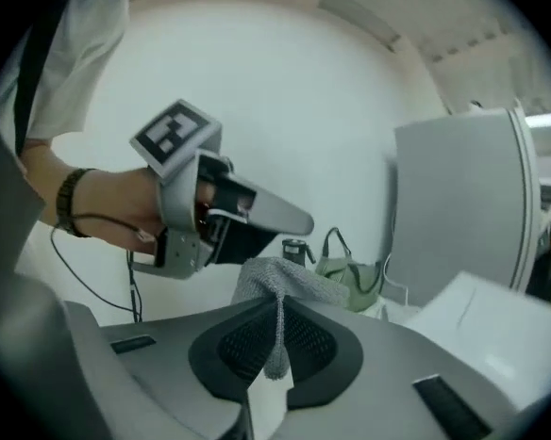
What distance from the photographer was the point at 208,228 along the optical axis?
0.14 metres

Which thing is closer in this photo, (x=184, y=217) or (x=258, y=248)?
(x=184, y=217)

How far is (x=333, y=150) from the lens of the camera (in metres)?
0.59

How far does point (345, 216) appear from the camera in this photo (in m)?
0.64

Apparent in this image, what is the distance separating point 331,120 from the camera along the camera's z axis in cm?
57.9

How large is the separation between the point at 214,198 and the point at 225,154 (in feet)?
1.46

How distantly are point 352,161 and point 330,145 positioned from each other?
5.54 inches

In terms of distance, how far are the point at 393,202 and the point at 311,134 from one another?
2.067ft

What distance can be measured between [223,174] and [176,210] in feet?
0.17

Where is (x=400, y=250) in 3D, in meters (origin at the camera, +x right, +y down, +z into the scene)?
(0.572, 0.136, 0.519)

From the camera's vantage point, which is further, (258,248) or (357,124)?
(357,124)

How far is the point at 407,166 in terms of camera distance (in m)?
0.48

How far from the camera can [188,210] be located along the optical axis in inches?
4.21

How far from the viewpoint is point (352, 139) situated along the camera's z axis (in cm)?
61.7

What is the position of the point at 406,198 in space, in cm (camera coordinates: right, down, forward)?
(58.3, -10.2, 50.2)

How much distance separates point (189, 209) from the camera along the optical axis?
0.11 m

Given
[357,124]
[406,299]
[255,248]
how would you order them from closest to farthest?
[255,248]
[406,299]
[357,124]

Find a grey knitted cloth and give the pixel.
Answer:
(286, 279)
